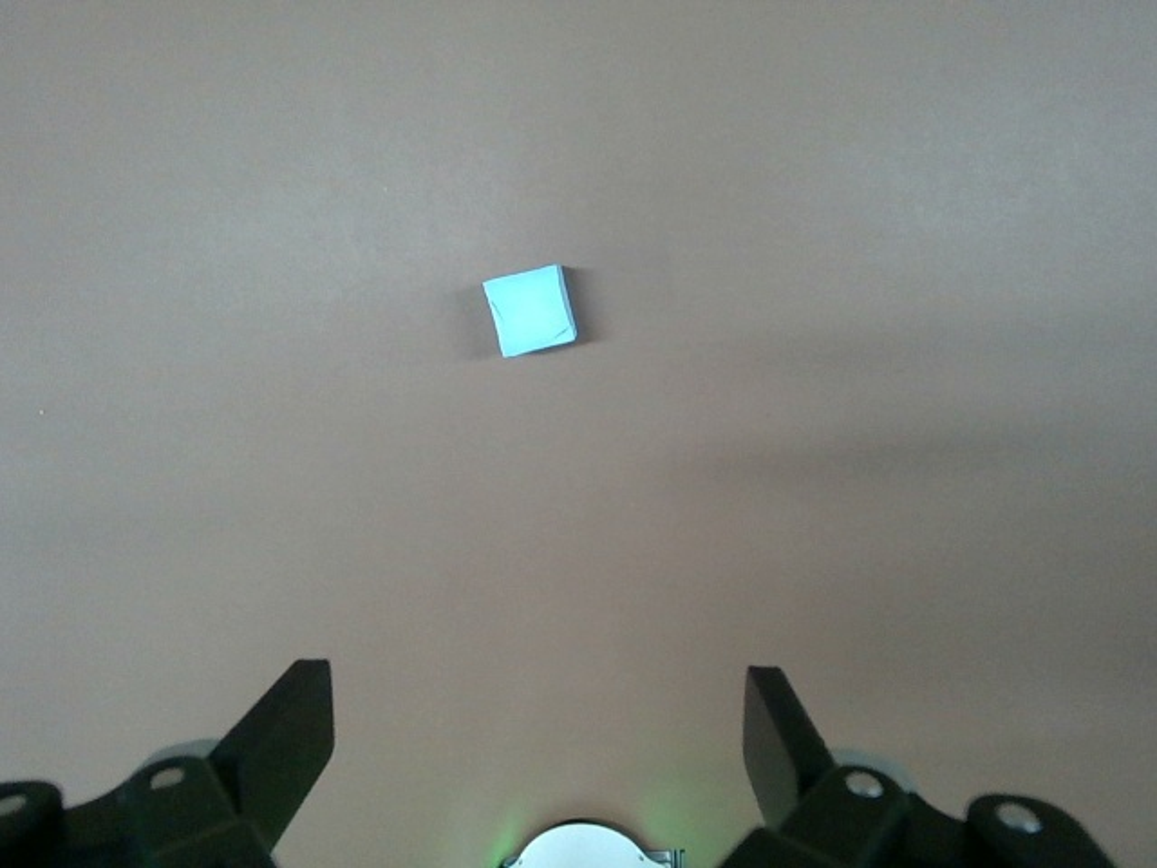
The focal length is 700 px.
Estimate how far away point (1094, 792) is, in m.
0.674
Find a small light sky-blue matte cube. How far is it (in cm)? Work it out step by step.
Location: (528, 302)
Edges: (493, 320), (569, 301)
Size in the image = sqrt((569 - 493)^2 + (320 - 301)^2) = 78 px
True size ≈ 6.1 cm
Distance = focal length * true size / size in the image = 700 * 6.1 / 78 = 54.7 cm
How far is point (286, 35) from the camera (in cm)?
55.8
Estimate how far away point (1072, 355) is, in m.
0.590
